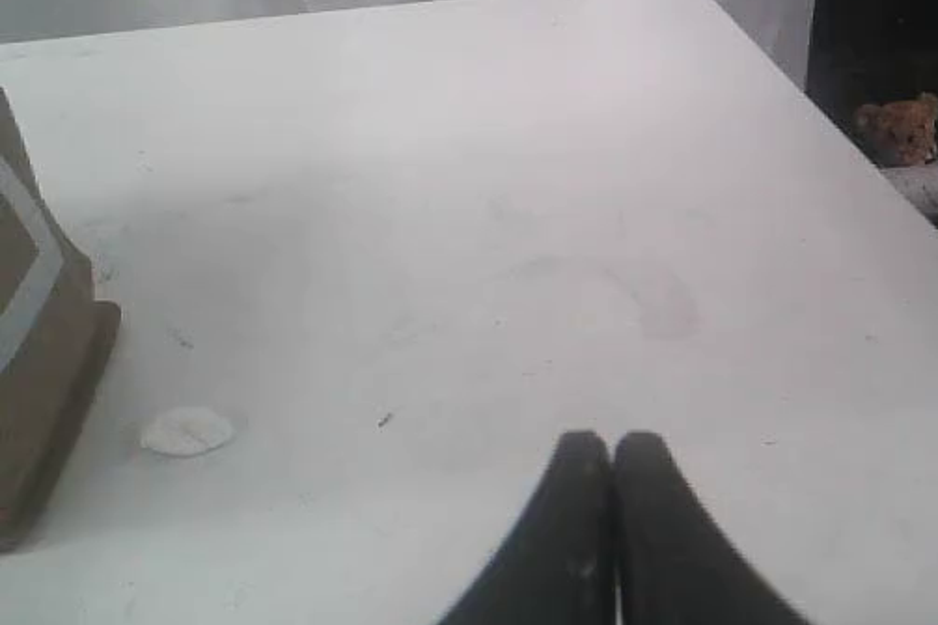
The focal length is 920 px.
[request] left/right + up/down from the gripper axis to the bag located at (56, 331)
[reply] Go 19.9 cm left and 7.2 cm down.
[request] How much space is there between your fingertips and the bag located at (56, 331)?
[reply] Close to 30.2 cm.
